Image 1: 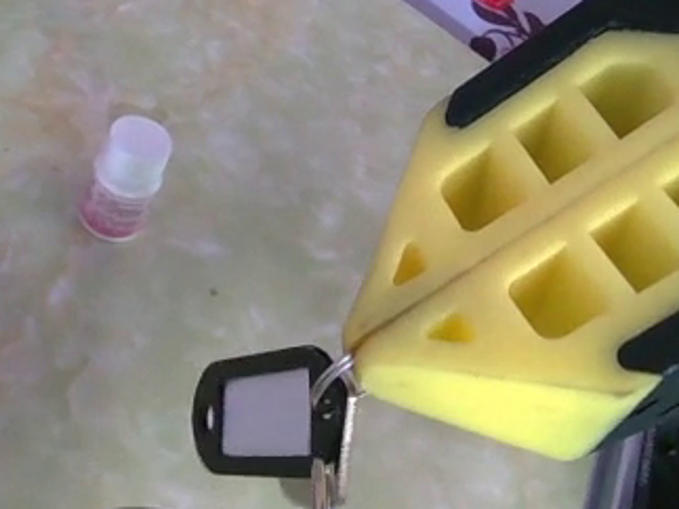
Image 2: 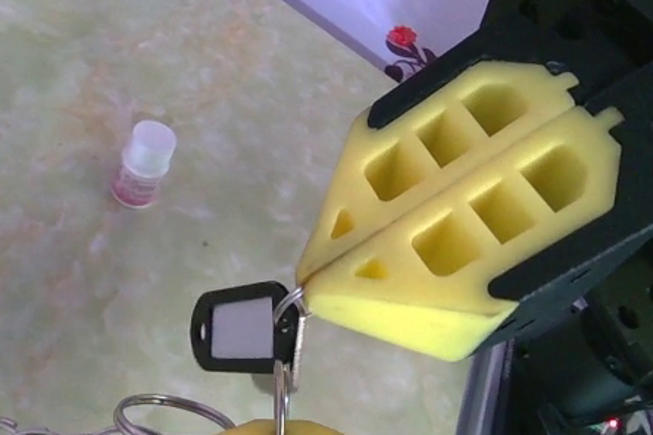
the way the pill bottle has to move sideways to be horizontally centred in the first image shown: right.
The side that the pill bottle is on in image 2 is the left.
